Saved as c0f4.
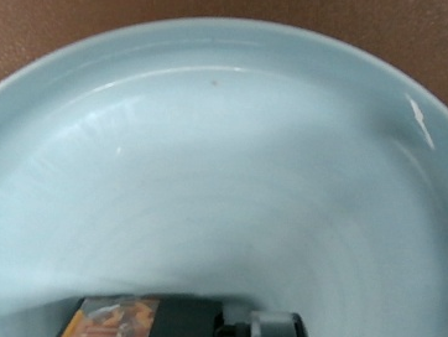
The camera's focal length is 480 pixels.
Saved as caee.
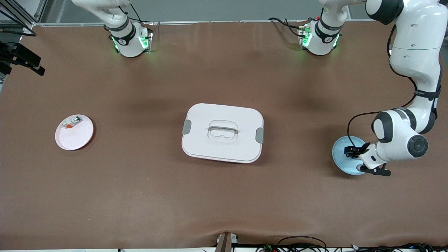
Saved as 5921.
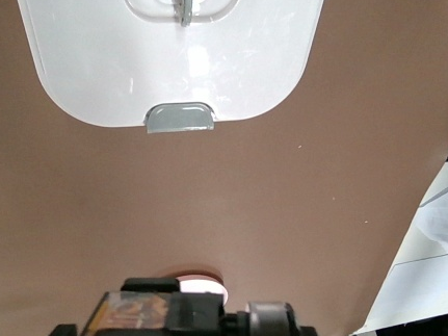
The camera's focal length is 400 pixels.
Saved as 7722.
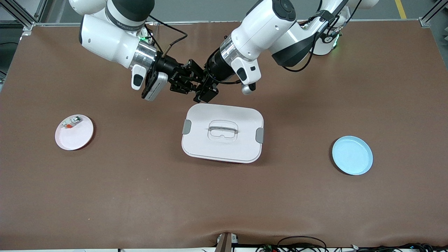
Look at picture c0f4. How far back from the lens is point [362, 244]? about 14.2 centimeters
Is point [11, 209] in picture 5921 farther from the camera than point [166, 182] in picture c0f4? yes
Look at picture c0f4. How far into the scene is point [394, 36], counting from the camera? about 13.5 centimeters
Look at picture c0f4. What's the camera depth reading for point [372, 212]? about 13.9 centimeters
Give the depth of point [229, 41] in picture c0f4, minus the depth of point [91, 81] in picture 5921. -21.9 centimeters
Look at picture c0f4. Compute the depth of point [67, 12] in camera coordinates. about 12.8 centimeters
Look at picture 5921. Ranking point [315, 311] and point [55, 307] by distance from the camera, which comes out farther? point [315, 311]
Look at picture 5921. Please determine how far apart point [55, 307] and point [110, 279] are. about 14.3 centimeters
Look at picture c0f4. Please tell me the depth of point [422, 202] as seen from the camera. about 13.7 centimeters
